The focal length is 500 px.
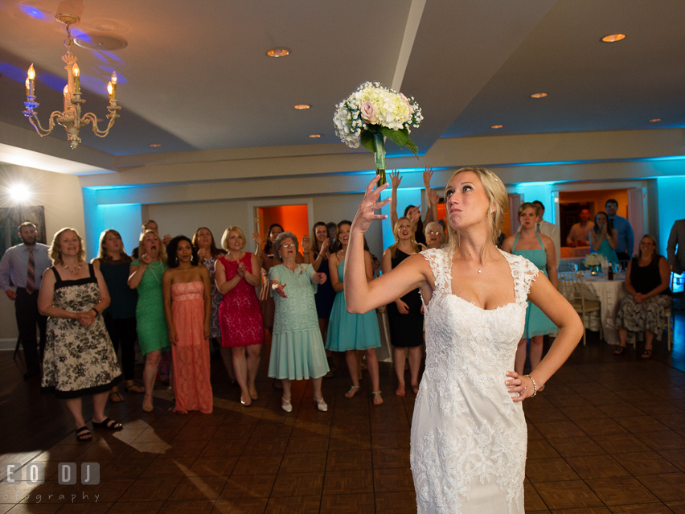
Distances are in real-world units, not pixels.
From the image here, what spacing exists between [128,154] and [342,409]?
20.6 ft

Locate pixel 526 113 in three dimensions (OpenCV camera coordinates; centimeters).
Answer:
(263, -205, 709)

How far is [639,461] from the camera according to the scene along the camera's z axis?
3301mm

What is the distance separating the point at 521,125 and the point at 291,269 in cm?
516

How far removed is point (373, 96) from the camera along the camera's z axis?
1.68m

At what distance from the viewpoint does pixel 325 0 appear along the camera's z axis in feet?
11.0

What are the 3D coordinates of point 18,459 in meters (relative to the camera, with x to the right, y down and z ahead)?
(-2.48, 1.55, 3.88)

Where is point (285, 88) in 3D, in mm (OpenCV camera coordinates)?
(-598, -1781, 5314)

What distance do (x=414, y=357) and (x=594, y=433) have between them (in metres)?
1.71

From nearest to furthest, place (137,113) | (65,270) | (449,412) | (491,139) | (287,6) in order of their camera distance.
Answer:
(449,412)
(287,6)
(65,270)
(137,113)
(491,139)

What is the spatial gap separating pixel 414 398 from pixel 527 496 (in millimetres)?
1839

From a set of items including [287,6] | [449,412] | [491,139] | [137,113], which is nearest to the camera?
[449,412]

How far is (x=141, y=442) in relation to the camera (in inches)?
161

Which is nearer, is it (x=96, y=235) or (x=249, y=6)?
(x=249, y=6)

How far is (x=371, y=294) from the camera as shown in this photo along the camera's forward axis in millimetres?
1712

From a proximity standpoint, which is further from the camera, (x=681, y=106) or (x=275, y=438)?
(x=681, y=106)

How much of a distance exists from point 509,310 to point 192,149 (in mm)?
7730

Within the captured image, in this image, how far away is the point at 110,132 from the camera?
685 centimetres

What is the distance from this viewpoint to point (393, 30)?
153 inches

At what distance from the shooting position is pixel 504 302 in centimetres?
183

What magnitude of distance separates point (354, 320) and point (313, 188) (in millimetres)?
5056

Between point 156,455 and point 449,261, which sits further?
point 156,455

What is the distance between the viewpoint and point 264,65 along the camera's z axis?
4.60m
